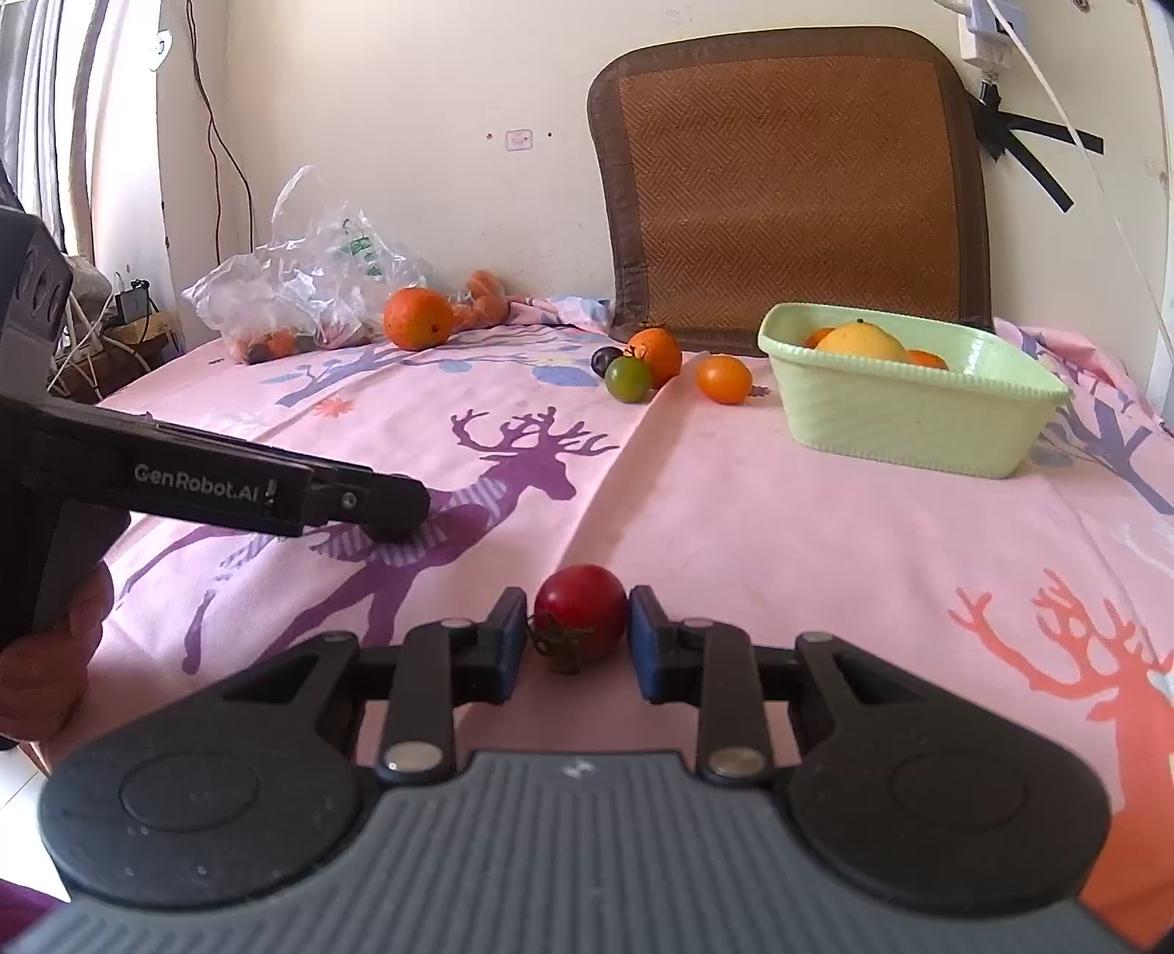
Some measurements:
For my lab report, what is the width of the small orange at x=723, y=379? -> roughly 3.5 centimetres
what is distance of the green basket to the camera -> Maybe 20.6 centimetres.
